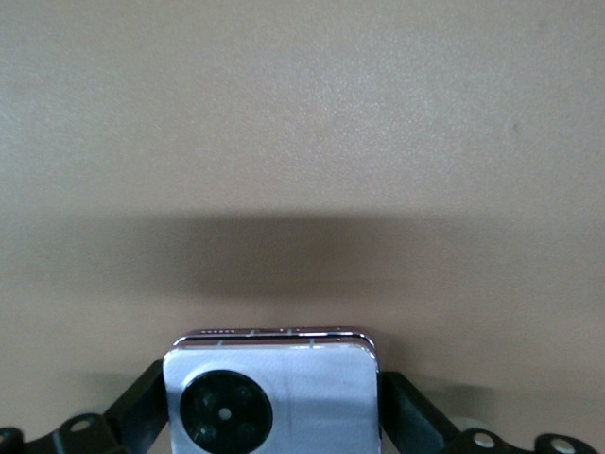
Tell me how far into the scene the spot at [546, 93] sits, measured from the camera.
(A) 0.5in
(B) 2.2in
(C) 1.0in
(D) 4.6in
D
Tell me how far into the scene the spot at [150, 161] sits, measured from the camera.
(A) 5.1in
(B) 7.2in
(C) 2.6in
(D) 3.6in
A
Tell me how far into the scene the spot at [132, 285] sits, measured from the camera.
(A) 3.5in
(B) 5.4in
B
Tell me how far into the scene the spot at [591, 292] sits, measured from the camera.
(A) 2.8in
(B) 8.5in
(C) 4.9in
C
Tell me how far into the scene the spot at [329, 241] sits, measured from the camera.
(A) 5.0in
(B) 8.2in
A
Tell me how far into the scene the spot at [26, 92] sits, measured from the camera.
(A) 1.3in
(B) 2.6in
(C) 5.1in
C
